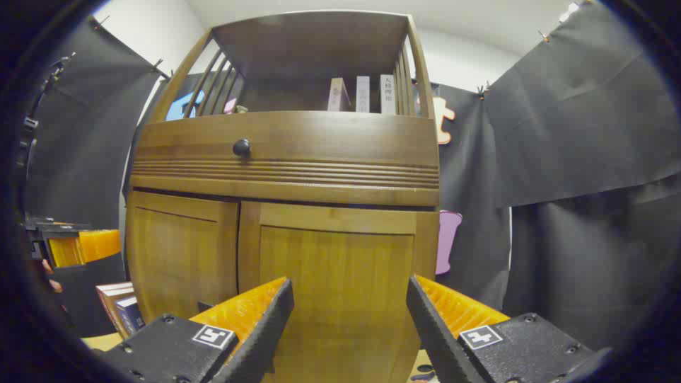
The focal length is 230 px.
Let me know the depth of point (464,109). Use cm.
101.0 centimeters.
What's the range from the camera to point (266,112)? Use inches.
Estimated at 12.1 inches.
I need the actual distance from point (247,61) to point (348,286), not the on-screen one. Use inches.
Looks like 31.6 inches.
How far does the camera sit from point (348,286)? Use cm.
Point (348,286) sits about 27.7 centimeters away.
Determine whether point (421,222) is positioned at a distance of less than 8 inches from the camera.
no
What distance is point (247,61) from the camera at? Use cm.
Depth: 61.0 centimeters.
